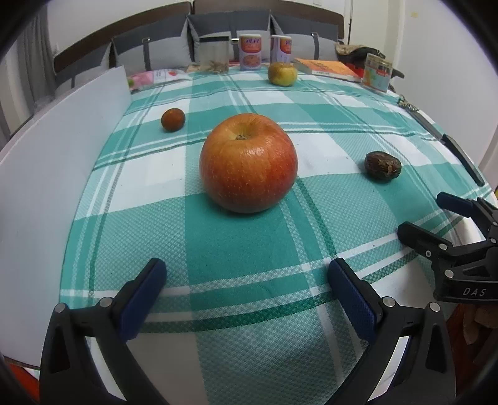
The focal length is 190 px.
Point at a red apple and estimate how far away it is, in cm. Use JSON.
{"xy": [248, 162], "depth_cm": 10.0}
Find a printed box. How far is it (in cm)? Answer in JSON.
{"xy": [377, 73], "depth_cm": 36.2}
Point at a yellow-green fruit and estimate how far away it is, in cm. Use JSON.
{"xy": [282, 73], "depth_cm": 31.4}
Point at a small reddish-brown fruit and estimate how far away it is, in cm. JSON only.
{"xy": [172, 119], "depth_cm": 20.5}
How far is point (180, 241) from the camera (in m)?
0.121
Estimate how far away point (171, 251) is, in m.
0.116
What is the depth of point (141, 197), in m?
0.147
